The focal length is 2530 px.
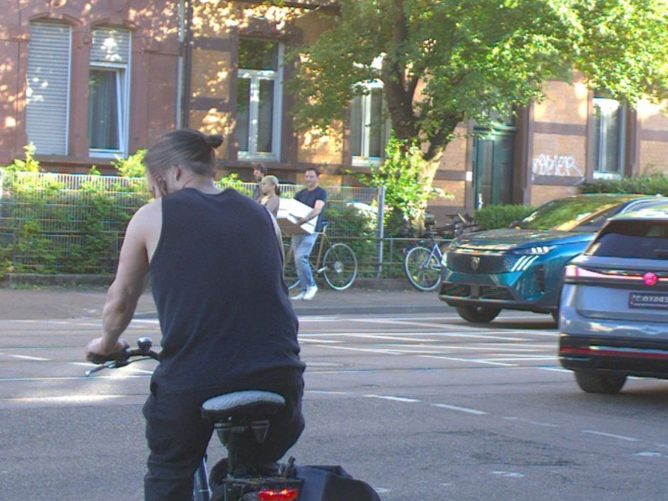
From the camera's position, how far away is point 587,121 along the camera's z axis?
46.5 m

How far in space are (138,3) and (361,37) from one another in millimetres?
3487

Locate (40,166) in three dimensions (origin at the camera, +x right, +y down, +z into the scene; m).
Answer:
(-3.86, -1.10, 33.37)

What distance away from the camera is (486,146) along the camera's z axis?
44.7 m

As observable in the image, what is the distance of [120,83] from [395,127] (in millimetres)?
5900

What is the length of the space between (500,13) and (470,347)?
40.8ft

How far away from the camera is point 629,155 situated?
47690 millimetres

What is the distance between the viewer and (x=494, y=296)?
3021 centimetres

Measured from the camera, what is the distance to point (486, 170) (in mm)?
44674

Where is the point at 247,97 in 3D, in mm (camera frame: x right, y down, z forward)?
(-1401, -2465, 40889)

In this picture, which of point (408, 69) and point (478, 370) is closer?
point (478, 370)

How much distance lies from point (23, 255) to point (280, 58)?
11.9 meters

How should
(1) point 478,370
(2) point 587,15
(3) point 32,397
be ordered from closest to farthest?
(3) point 32,397 < (1) point 478,370 < (2) point 587,15

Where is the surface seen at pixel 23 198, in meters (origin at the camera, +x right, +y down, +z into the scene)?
(-4.09, -0.67, 33.39)

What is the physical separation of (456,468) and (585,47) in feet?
80.5

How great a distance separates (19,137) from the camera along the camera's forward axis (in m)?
37.8

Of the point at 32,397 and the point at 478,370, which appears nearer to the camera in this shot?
the point at 32,397

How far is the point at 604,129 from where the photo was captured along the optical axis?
4685cm

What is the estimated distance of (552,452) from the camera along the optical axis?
50.8 ft

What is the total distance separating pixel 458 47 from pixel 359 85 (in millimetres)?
1904

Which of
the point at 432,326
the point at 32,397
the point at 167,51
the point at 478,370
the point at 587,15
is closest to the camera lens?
the point at 32,397

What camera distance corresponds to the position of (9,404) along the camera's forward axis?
54.1ft

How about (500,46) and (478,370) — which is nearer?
(478,370)
